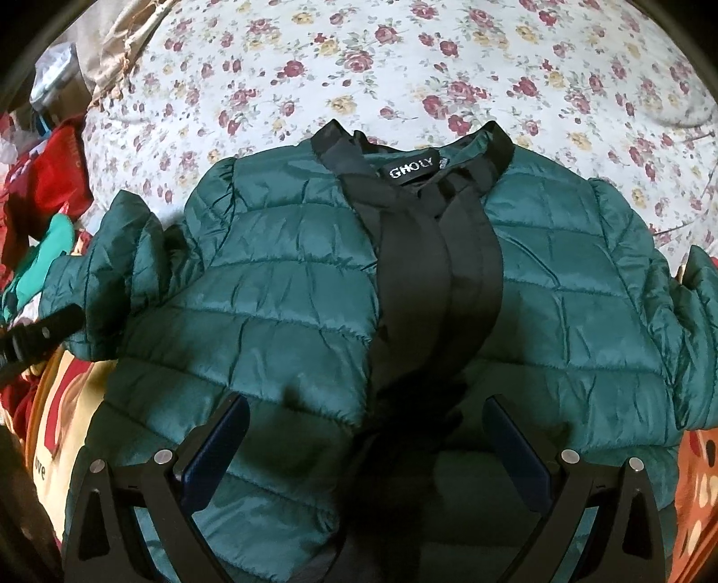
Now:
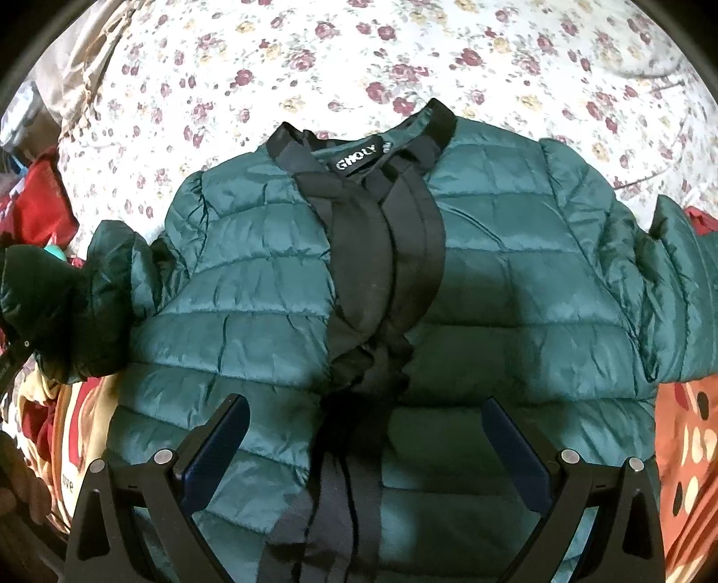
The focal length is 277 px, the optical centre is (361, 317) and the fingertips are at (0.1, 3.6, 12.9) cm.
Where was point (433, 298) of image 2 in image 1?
[490, 330]
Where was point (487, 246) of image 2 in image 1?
[542, 281]
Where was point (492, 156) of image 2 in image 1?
[549, 189]
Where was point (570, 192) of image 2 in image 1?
[619, 236]
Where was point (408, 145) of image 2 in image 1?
[466, 164]
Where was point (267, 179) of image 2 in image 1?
[309, 176]
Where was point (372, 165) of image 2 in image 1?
[427, 179]
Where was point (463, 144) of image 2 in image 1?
[521, 173]
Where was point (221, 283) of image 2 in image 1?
[241, 283]
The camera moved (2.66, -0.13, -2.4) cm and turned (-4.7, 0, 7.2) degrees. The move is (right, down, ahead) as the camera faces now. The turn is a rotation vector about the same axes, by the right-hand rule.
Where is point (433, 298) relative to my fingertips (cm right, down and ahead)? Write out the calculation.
Same point in image 1: (490, 330)
Lens distortion: too large to triangulate
Estimated depth ≈ 16.7 cm
Right of the camera = (x − centre x) × depth / focal length = (433 − 361) × 16.7 / 277 = 4.3 cm
Down from the camera = (y − centre y) × depth / focal length = (298 − 317) × 16.7 / 277 = -1.1 cm
Offset = (right, down, depth) − fingertips = (4.3, -1.1, 16.7) − (0.1, 3.6, 12.9) = (4.2, -4.7, 3.8) cm
Would closing now pinch that exact spot? no
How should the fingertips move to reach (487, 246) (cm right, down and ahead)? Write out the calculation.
Same point in image 1: (542, 281)
Lens distortion: too large to triangulate
Estimated depth ≈ 17.3 cm
Right of the camera ≈ 8.7 cm
Down from the camera ≈ -4.9 cm
Offset = (right, down, depth) − fingertips = (8.7, -4.9, 17.3) − (0.1, 3.6, 12.9) = (8.6, -8.5, 4.4) cm
Would closing now pinch that exact spot? no
